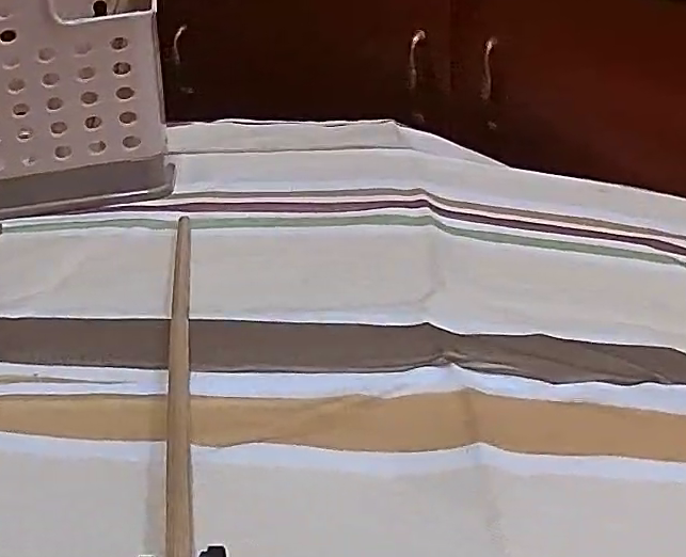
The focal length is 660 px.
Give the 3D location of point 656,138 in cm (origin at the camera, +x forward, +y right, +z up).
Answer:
(60.2, 32.2, 15.3)

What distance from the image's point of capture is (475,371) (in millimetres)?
208

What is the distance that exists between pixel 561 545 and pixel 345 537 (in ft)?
0.178

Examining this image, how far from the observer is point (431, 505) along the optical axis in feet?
0.508

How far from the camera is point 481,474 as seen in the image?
166 millimetres

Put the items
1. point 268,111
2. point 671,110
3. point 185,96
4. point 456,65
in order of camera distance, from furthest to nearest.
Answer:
1. point 185,96
2. point 268,111
3. point 456,65
4. point 671,110

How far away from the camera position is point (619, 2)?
0.567 m

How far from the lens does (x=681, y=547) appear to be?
14.4 cm

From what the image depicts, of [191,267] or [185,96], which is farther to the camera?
[185,96]

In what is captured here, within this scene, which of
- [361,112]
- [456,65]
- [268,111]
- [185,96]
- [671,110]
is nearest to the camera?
[671,110]

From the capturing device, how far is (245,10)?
2.587ft

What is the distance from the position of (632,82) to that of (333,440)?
57.2 cm

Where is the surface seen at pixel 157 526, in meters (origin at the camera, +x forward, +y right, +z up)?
(0.143, -0.043, -0.059)

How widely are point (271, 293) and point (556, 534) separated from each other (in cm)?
14.3

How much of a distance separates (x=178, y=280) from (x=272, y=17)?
61.2cm

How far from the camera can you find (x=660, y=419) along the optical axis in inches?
7.55

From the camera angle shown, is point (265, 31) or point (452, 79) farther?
point (265, 31)

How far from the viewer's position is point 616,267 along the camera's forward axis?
0.299 metres

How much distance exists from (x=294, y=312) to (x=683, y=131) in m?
0.529

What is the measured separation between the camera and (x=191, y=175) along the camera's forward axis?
39.4 cm

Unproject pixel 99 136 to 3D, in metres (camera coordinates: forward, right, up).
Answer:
(0.336, -0.127, 0.082)

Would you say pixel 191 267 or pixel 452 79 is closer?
pixel 191 267

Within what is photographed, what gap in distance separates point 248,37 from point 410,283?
641 millimetres
